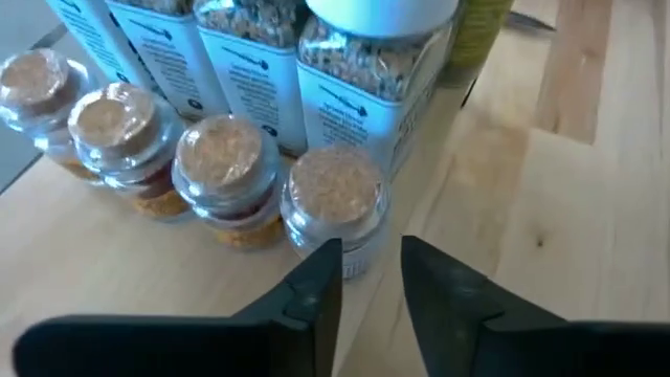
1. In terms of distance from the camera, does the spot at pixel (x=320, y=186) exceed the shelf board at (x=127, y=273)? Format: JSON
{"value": false}
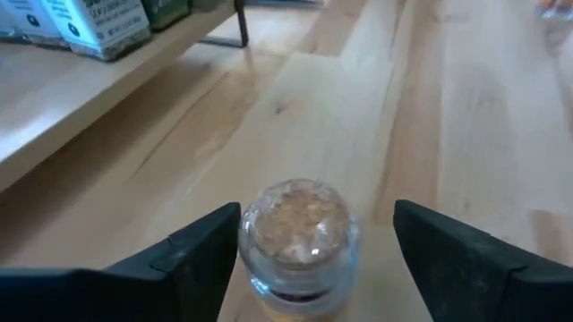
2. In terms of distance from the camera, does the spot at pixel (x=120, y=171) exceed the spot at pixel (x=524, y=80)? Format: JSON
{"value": false}
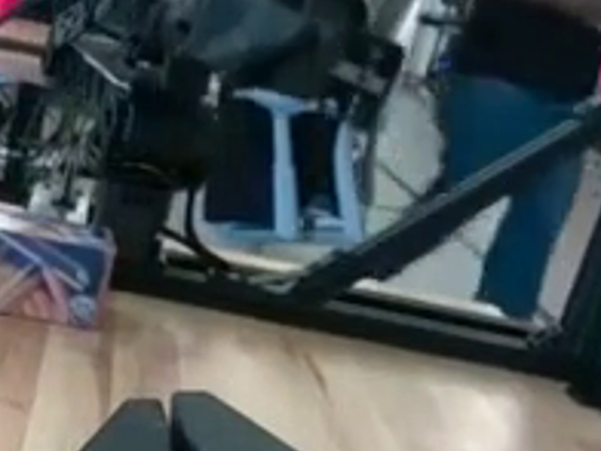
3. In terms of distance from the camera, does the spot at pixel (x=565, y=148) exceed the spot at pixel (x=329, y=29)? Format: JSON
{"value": true}
